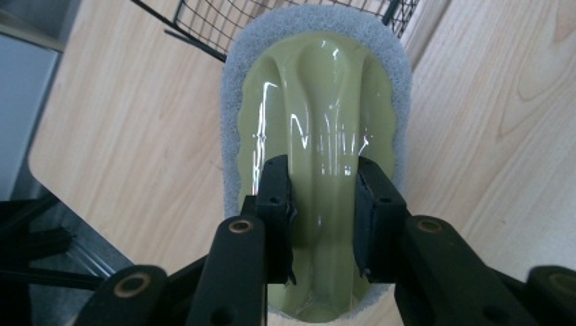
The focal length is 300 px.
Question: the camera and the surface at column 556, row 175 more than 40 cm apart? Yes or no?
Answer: no

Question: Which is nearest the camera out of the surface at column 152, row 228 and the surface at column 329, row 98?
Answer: the surface at column 329, row 98

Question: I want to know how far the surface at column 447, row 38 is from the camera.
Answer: around 22.3 cm

